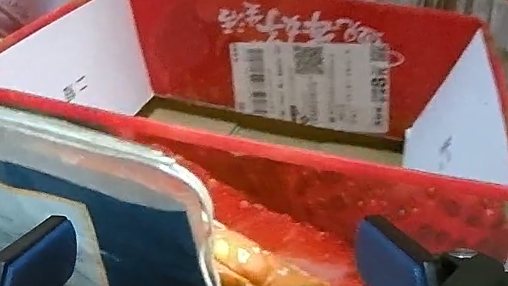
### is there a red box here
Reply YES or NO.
YES

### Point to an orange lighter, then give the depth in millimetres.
I can't tell, because I don't see any orange lighter.

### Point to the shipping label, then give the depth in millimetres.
313,85, 465 mm

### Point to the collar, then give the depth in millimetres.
I can't tell, because I don't see any collar.

